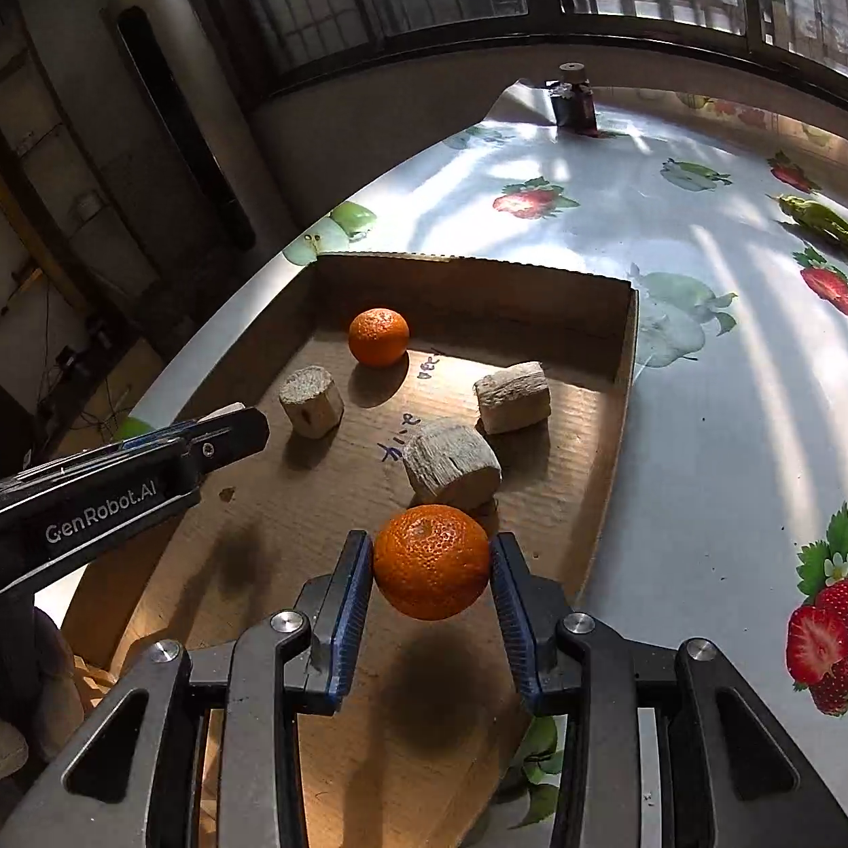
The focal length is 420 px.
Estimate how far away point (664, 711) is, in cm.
6.1
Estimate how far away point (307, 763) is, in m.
0.122
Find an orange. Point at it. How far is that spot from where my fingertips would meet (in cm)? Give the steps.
Where the fingertips would meet: pixel (430, 548), depth ≈ 12.9 cm
Orange: pixel (431, 554), depth ≈ 10.7 cm
Forward = object depth − fingertip depth = 10.7 − 12.9 = -2.2 cm
Right of the fingertips ≈ 0.0 cm
Down from the fingertips ≈ -0.5 cm
Distance = √(forward² + right² + down²) = √((-2.2)² + 0.0² + (-0.5)²) = 2.3 cm
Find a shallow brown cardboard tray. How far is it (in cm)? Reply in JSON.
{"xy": [427, 730], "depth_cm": 12.4}
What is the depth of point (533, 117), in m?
0.442
